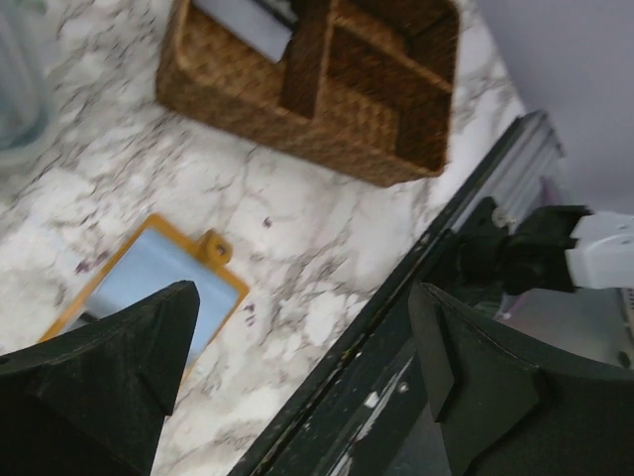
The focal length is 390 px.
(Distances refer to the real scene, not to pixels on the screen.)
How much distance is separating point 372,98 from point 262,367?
1.005 ft

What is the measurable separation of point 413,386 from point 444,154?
10.40 inches

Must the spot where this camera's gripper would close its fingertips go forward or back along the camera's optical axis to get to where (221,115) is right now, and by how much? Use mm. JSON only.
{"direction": "forward", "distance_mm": 155}

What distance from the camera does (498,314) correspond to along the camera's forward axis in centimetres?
54.3

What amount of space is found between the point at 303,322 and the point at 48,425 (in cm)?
31.7

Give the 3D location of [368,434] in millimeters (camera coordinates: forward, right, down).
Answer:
(415, 51, 206)

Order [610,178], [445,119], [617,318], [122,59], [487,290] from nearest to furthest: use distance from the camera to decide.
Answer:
[122,59]
[445,119]
[487,290]
[610,178]
[617,318]

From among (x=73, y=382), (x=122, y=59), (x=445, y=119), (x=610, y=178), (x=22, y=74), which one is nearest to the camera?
(x=73, y=382)

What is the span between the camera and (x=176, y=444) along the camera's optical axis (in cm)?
31.3

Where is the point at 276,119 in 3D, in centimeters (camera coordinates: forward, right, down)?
(29.6, -3.3, -9.4)

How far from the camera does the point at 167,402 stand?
0.398 ft

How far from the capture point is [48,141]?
0.18 meters

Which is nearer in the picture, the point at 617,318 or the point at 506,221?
the point at 506,221

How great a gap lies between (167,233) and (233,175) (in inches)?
3.13

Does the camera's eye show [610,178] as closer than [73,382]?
No

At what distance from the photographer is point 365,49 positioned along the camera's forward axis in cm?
34.5

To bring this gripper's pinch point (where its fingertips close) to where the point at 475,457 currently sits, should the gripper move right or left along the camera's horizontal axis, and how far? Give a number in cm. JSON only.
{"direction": "right", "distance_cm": 4.3}

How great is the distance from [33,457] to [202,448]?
0.967ft

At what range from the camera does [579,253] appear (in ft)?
1.16

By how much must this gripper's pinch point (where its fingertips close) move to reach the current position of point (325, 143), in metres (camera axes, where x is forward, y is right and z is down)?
(0.181, 0.011, -0.103)

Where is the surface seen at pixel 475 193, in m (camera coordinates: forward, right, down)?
(0.527, 0.212, -0.067)

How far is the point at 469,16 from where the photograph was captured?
533 mm

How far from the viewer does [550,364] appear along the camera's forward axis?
7.1 centimetres

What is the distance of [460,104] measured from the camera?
1.696 ft

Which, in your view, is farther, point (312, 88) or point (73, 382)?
point (312, 88)

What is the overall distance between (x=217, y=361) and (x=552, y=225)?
0.35 metres

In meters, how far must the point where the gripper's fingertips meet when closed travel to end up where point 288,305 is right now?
0.23
